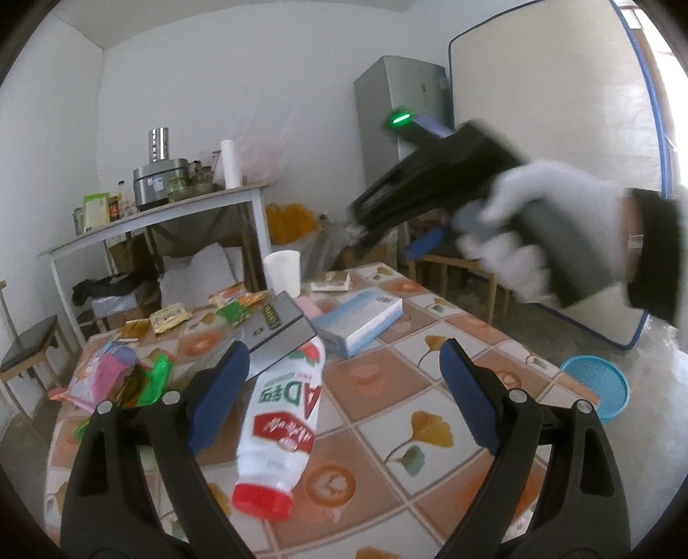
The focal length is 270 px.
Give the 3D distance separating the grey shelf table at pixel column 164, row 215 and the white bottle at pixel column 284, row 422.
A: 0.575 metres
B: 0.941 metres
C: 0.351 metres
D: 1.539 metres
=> B
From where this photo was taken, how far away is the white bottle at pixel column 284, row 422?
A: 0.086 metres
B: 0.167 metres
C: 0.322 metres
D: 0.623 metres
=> B
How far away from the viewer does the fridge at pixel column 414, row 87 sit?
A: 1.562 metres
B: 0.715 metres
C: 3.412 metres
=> A
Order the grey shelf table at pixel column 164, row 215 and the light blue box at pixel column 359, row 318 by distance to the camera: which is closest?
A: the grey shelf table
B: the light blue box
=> B
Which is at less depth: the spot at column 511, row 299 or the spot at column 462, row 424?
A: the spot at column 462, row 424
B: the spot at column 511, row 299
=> A
